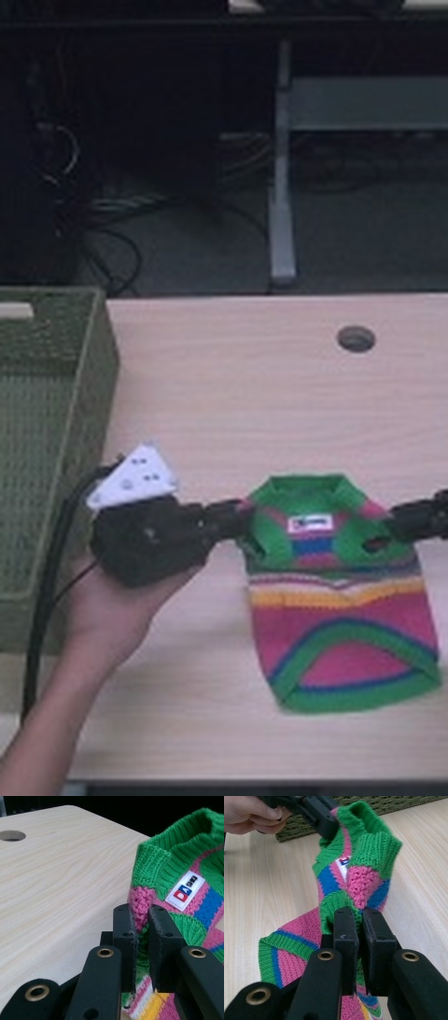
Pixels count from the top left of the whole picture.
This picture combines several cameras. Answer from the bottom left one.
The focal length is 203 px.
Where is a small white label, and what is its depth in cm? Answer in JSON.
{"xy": [185, 890], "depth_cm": 12.7}
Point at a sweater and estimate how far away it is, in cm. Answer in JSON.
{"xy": [197, 889], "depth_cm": 13.1}
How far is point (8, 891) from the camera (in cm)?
26.9
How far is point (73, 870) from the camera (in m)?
0.333
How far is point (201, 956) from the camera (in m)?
0.066
